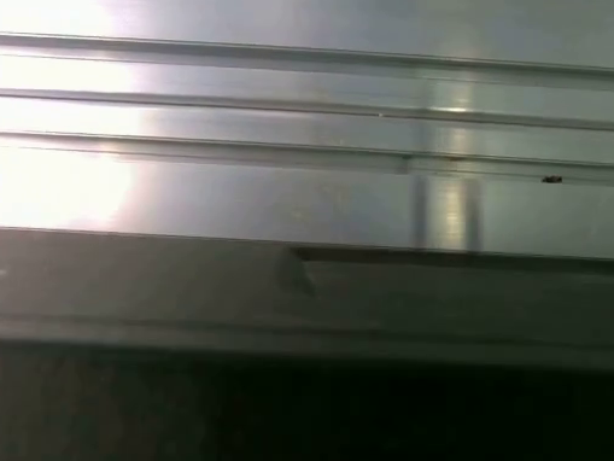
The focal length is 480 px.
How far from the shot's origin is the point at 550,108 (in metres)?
0.214

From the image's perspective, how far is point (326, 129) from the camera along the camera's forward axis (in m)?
0.215

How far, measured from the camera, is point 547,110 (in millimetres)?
214

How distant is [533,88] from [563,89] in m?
0.014

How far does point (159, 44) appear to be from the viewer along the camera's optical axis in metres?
0.198

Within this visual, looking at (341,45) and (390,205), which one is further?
(390,205)

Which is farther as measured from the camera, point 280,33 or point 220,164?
point 220,164

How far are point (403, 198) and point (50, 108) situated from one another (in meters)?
0.162

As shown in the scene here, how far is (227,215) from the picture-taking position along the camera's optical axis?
0.220 m

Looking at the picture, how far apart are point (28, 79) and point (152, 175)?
65mm

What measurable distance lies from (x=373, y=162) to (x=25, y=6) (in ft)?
0.530

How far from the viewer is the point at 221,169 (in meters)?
0.218

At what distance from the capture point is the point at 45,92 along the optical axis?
200 millimetres

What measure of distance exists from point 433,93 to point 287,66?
6.5 cm

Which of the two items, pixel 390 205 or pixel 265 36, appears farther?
pixel 390 205

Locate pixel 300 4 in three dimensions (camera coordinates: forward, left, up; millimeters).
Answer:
(197, 3, 94)

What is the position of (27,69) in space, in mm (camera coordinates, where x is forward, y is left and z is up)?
(197, 119, 69)

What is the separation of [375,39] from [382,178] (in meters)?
0.061

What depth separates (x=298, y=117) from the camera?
21.3 centimetres

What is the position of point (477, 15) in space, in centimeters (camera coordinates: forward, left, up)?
(20.2, -7.2, 9.1)

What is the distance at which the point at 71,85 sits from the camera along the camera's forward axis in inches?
7.87
